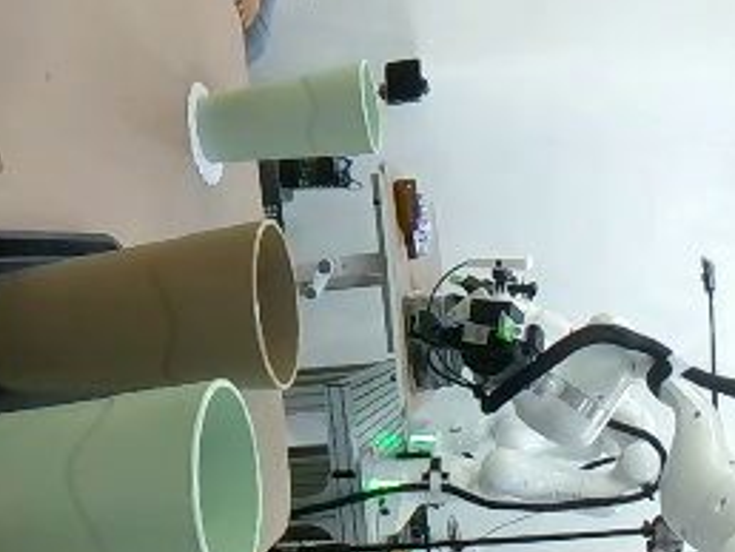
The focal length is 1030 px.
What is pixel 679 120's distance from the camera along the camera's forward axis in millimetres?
3520

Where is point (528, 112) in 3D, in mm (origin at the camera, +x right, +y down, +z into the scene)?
(558, -568, 3517)

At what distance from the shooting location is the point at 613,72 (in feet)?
11.494

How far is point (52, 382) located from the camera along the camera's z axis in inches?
20.03

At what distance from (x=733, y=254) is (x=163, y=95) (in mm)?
3044

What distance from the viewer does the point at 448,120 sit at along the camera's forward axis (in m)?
3.524

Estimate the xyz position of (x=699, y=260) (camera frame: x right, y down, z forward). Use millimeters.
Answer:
(1180, -78, 3562)

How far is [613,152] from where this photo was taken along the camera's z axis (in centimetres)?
352.6

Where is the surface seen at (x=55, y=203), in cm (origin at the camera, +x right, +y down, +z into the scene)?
(-20.1, -5.1, 65.3)

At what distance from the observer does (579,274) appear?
139.76 inches

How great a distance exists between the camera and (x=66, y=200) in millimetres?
667

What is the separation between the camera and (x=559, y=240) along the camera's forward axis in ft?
11.625

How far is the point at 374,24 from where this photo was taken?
3507 mm
